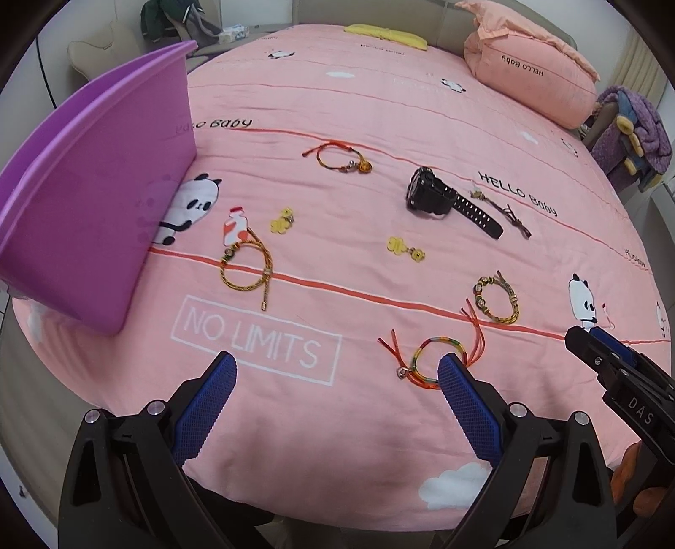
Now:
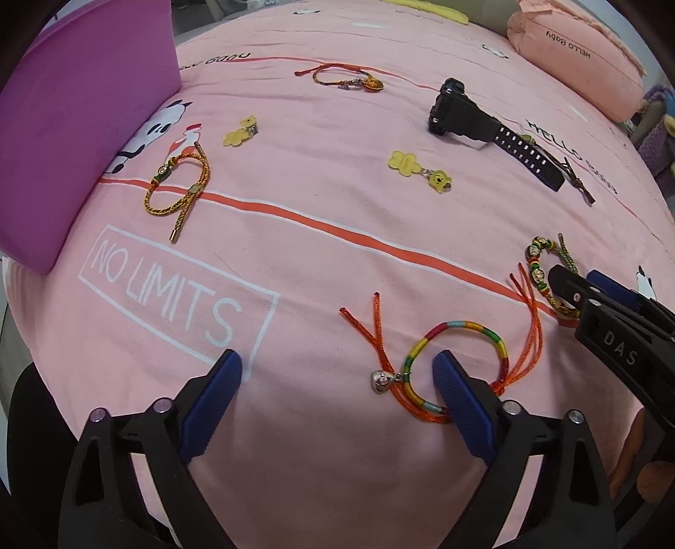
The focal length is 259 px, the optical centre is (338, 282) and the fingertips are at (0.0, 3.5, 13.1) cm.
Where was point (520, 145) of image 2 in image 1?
[471, 208]
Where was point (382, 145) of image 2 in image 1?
[381, 232]
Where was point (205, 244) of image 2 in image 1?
[288, 310]
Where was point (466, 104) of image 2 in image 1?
[434, 193]
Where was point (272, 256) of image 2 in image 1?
[333, 314]
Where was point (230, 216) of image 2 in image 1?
[298, 290]
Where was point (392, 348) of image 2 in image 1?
[404, 354]
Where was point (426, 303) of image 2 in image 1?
[419, 329]
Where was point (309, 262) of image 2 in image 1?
[354, 316]
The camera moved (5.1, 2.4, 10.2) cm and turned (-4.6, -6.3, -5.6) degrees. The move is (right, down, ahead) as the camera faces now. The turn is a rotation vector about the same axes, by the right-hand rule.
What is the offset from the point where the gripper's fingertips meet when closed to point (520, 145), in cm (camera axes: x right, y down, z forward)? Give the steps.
Same point in image 1: (471, 208)
Lens distortion: too large to triangulate
Depth by eye ≈ 16.7 cm
Right of the camera ≈ 16.6 cm
Down from the camera ≈ -12.4 cm
From the fingertips = (right, down, depth) - fingertips = (16.6, -12.4, 16.7) - (0.0, 3.5, 13.1) = (16.6, -15.9, 3.6) cm
Would the fingertips close on that exact spot? no
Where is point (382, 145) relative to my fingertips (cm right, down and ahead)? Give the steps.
Same point in image 1: (381, 232)
Lens distortion: too large to triangulate
Depth by eye ≈ 16.2 cm
Right of the camera ≈ 3.1 cm
Down from the camera ≈ -9.6 cm
From the fingertips = (right, down, depth) - fingertips = (3.1, -9.6, 16.2) - (0.0, 3.5, 13.1) = (3.1, -13.1, 3.1) cm
Would the fingertips close on that exact spot? no
